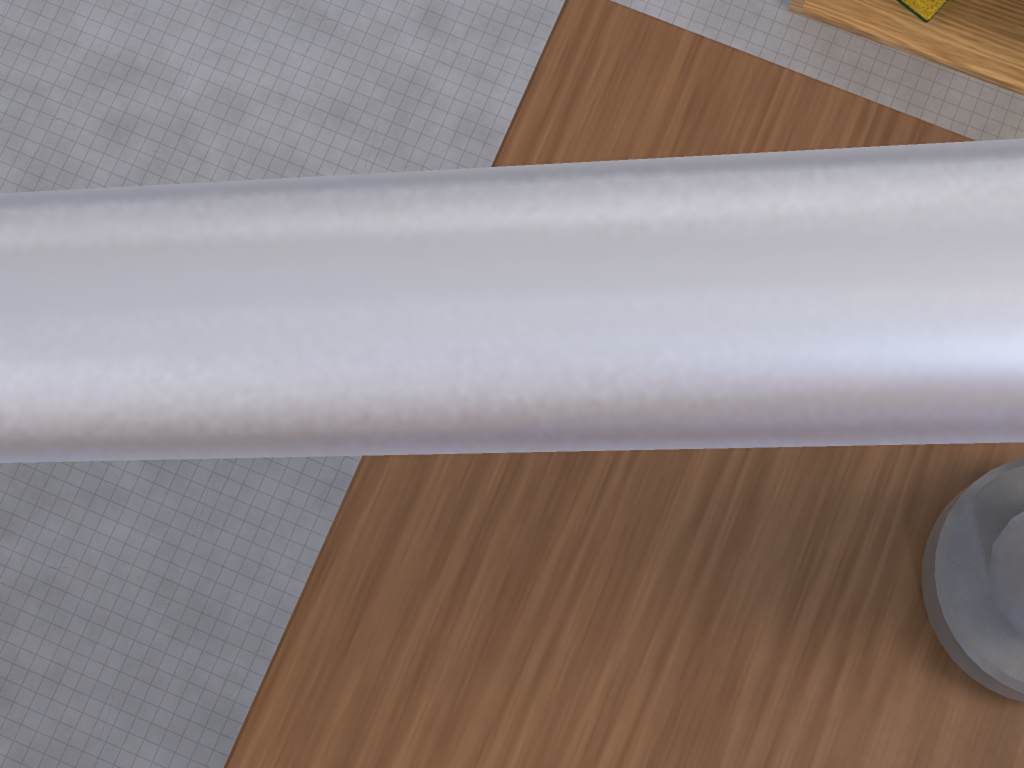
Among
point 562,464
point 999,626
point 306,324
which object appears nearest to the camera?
point 306,324

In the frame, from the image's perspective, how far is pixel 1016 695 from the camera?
0.827 metres

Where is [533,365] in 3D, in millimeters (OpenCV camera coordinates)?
(5, -4, 386)

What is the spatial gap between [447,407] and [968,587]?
0.491 metres

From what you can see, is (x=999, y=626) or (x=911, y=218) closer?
(x=911, y=218)

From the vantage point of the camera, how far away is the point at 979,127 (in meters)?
1.855

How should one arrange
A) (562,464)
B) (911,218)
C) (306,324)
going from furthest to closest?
(562,464) → (306,324) → (911,218)

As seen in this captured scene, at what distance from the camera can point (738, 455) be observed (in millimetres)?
873

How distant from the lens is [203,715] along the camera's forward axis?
170.6 cm

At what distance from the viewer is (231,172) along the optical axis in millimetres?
1838

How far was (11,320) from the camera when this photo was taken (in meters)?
0.407

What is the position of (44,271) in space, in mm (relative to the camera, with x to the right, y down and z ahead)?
(-107, -26, 408)

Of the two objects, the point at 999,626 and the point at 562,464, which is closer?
the point at 999,626

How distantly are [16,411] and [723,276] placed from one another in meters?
0.168

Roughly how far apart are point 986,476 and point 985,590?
54 millimetres

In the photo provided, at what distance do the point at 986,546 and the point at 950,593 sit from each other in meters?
0.028

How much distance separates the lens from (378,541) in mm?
862

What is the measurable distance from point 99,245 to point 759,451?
20.36 inches

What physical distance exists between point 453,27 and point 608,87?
3.253 feet

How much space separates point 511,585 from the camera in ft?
2.812

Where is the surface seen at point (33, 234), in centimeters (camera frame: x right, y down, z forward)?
(-11.2, -3.5, 41.5)

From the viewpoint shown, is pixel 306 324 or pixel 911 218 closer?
pixel 911 218

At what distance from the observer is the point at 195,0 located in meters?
1.884
